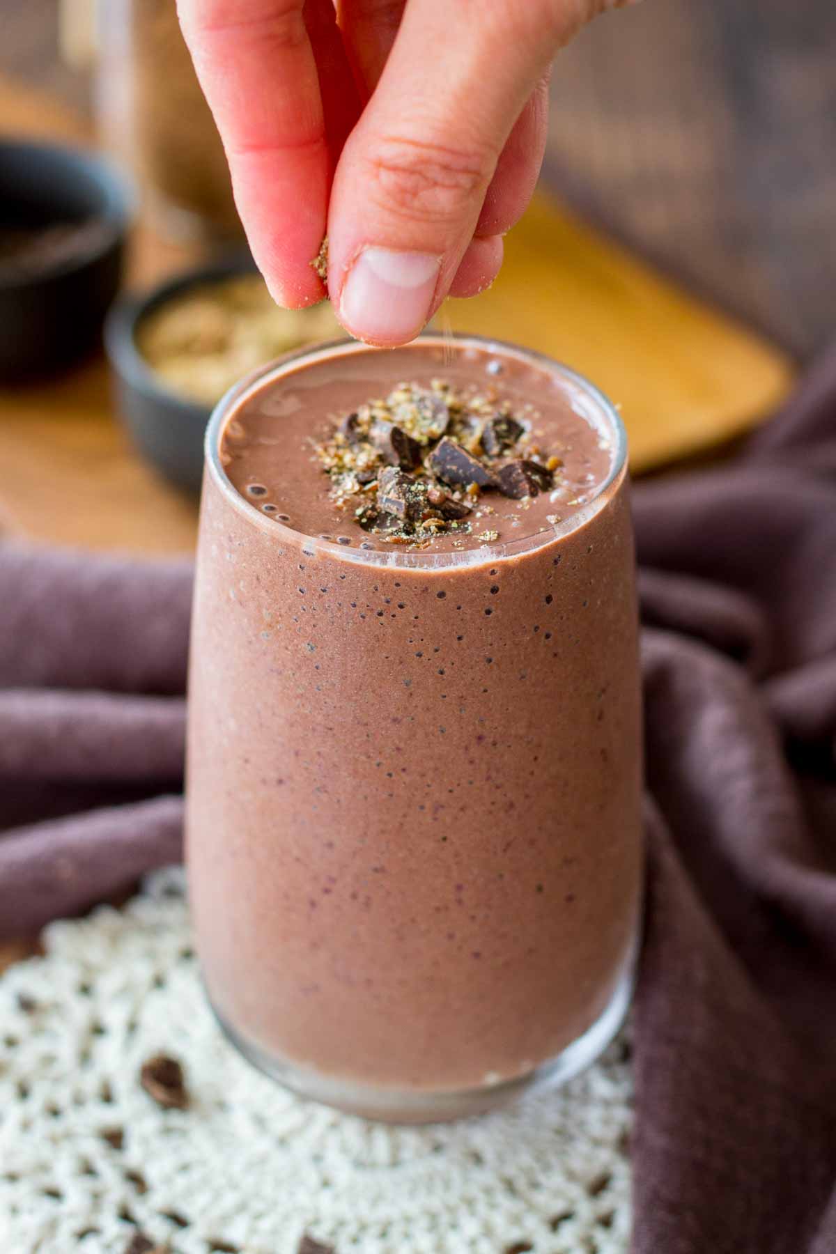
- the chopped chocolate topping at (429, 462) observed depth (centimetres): 32.9
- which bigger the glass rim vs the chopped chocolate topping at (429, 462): glass rim
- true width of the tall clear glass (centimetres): 7.2
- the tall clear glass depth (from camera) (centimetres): 32.2
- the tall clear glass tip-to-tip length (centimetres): 12.4
